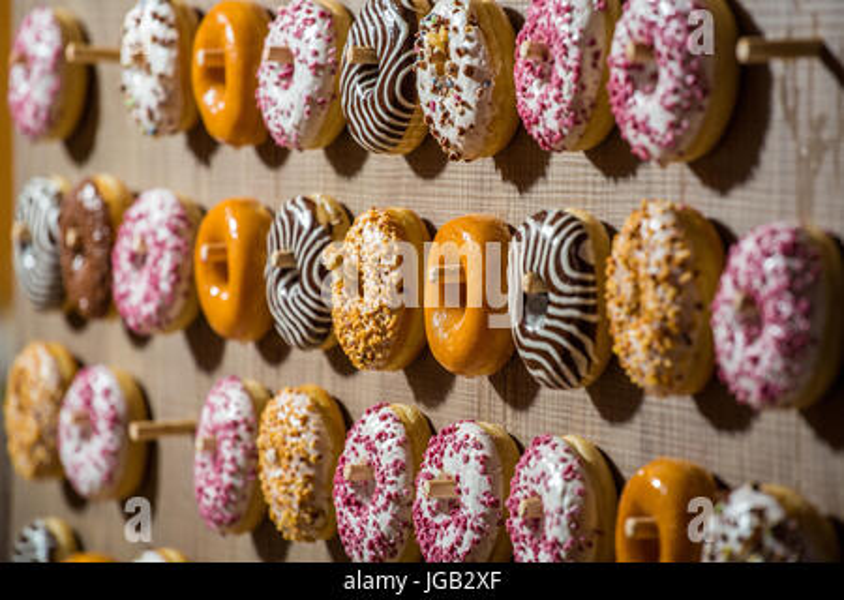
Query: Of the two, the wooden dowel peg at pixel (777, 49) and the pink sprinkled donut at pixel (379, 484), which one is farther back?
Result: pink sprinkled donut
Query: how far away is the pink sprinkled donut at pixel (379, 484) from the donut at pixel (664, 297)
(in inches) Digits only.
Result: 9.4
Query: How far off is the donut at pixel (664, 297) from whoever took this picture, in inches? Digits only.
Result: 37.9
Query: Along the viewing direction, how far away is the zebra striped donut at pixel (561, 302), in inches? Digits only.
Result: 40.0
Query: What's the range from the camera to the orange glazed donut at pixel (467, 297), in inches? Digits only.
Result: 42.2
